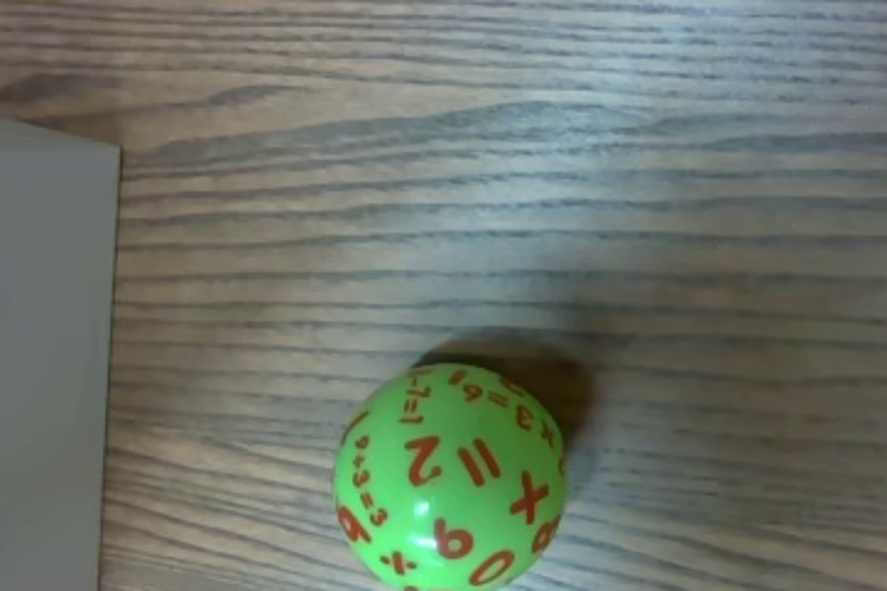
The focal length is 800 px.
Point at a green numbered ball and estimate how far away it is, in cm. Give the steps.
Location: (452, 440)
Endpoints: (334, 480), (564, 480)
Apparent span = 564 - 334 = 230 px
Physical span ≈ 6.1 cm
Distance = focal length * physical span / apparent span = 800 * 6.1 / 230 = 21.2 cm
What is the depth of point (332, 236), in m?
0.249
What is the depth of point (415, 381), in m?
0.212
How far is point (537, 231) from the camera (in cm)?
23.4
